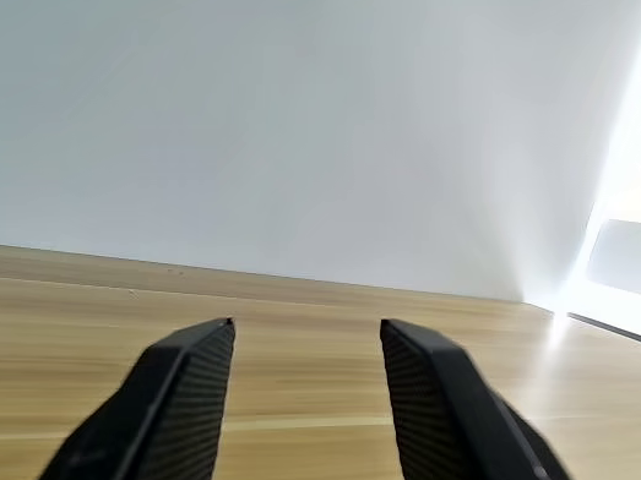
Q: Need to know the nearer one: the spot at column 174, row 402 or the spot at column 302, row 272.
A: That's the spot at column 174, row 402.
Q: What's the z-distance of the spot at column 598, row 63 from the camera?
A: I'd estimate 87.4cm.
Q: Measure how much further back the spot at column 520, row 221 is relative to the spot at column 107, row 257.
A: The spot at column 520, row 221 is 26.1cm farther back.
Q: how far away is the spot at column 309, row 414 from the camera in this shot
A: About 29.4cm from the camera.
Q: Measure how far the spot at column 302, row 272 and the spot at column 107, row 257 are from each other.
A: 35.3cm
Q: From the camera, how far is the spot at column 494, row 299?
A: It's roughly 90.0cm from the lens.
